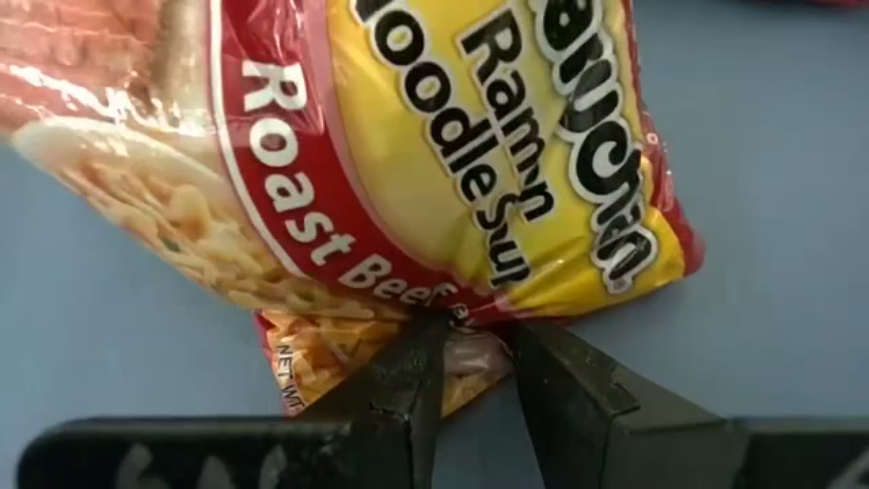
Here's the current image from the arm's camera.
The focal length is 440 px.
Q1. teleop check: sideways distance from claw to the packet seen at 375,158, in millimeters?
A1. My estimate is 19 mm to the left.

